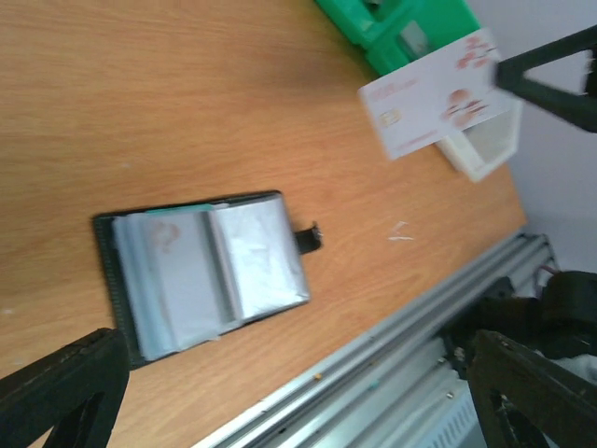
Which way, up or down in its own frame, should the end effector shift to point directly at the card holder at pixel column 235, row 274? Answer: It's down in the gripper's frame.
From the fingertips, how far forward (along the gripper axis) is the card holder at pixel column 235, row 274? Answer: 6.4 inches from the fingertips.
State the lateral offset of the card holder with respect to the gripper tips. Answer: 1.9 inches to the left, more or less.
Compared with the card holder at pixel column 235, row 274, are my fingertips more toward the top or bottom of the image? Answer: The fingertips are closer to the bottom edge than the card holder at pixel column 235, row 274.
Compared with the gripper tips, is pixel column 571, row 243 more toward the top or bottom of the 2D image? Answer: Pixel column 571, row 243 is nearer the top of the 2D image than the gripper tips.
